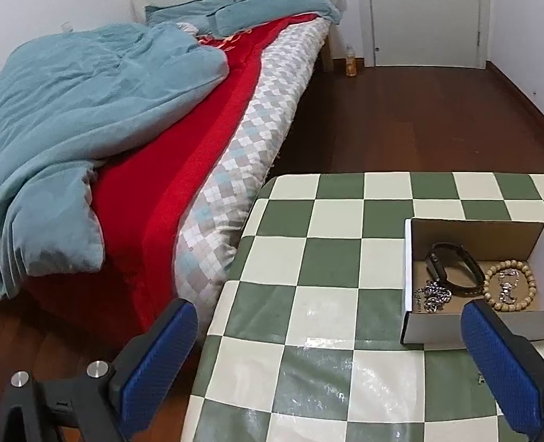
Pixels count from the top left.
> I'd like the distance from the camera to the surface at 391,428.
Its depth is about 9.5 inches.
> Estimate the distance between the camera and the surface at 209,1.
About 71.5 inches from the camera.
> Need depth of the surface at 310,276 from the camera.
15.5 inches from the camera.
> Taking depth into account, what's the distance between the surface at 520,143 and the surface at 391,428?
Around 58.9 inches, point to point.
